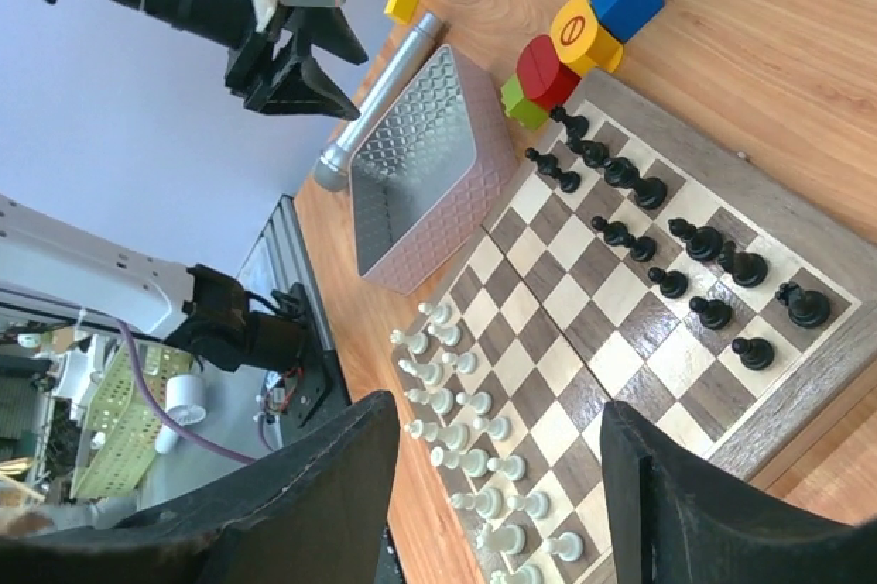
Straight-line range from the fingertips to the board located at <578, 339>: 230 mm.
